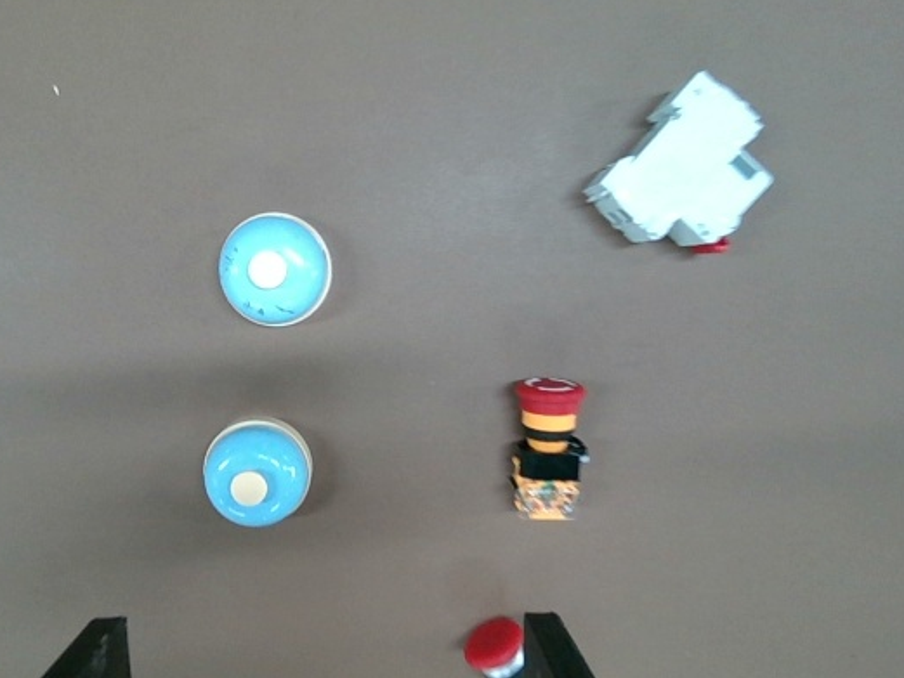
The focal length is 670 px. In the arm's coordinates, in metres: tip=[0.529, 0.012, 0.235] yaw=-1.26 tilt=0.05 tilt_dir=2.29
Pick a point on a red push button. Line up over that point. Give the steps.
Red push button: pixel (498, 651)
Spot straight below the gripper: (368, 427)
Error right in the picture ≈ 0.076 m
Error up in the picture ≈ -0.130 m
Picture right, in the arm's axes = (cos(yaw), sin(yaw)) = (cos(-1.26), sin(-1.26)) = (0.306, -0.952)
Picture up, in the arm's axes = (-sin(yaw), cos(yaw)) = (0.952, 0.306)
Move = error right · picture right + error up · picture up = 0.076 · (0.306, -0.952) + (-0.130) · (0.952, 0.306) = (-0.101, -0.112) m
Target = tip + move = (0.529, 0.012) + (-0.101, -0.112) = (0.428, -0.100) m
Length of the move = √((-0.101)² + (-0.112)²) = 0.151 m
Already lined up (within 0.02 m)? 0.151 ≥ 0.02, so no
